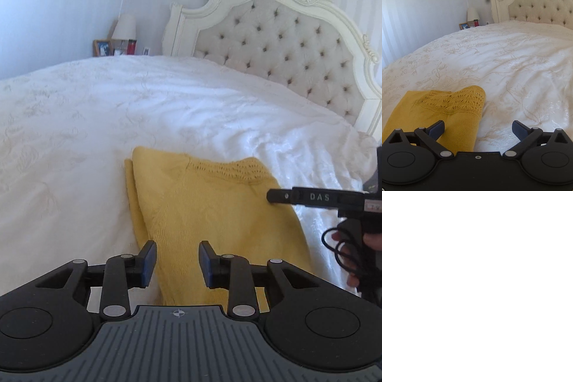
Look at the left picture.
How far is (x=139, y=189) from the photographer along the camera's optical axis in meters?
0.236

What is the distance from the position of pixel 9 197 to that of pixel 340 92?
1667mm

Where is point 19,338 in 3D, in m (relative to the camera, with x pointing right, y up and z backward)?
(-0.047, -0.041, -0.035)

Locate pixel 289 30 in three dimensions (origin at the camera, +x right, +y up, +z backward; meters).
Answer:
(0.655, 1.044, -1.027)

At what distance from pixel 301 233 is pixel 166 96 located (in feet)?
1.572

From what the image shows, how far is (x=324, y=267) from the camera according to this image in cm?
25.3

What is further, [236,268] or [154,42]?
[154,42]

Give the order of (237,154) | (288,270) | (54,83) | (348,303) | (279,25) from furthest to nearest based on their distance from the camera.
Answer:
1. (279,25)
2. (54,83)
3. (237,154)
4. (288,270)
5. (348,303)

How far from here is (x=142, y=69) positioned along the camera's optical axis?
0.741 m

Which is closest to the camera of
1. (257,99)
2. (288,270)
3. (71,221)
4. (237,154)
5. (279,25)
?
(288,270)

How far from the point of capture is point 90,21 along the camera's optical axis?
3.873 feet

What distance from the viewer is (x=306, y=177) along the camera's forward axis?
426 mm

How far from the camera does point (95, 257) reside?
0.173 m

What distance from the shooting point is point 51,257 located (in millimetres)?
159

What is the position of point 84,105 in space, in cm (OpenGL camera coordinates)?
(-22.6, 18.7, -40.6)

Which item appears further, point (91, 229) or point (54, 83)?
point (54, 83)

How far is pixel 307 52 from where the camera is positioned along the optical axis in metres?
1.062

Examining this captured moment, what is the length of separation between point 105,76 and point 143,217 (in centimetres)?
58.5

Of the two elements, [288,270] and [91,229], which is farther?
[91,229]

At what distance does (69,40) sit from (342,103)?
6.471 ft

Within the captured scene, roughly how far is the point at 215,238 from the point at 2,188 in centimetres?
25.6

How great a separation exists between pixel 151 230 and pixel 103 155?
6.34 inches

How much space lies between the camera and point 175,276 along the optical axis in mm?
164
